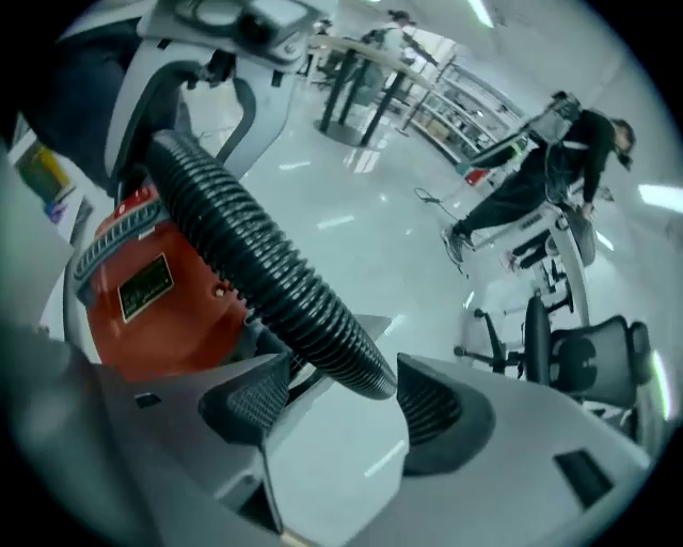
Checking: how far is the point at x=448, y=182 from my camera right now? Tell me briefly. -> I'd estimate 173.6 centimeters.
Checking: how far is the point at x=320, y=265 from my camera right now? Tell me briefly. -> I'd estimate 64.3 centimeters.
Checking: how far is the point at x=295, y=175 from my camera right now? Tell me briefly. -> I'd estimate 78.3 centimeters.
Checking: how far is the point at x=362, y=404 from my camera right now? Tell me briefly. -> I'd estimate 50.1 centimeters.
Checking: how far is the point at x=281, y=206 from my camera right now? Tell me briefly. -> I'd estimate 68.1 centimeters.
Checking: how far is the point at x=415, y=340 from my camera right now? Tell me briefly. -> I'd estimate 67.6 centimeters.
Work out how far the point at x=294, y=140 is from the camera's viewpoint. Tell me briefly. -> The point at x=294, y=140 sits about 92.0 centimeters away.
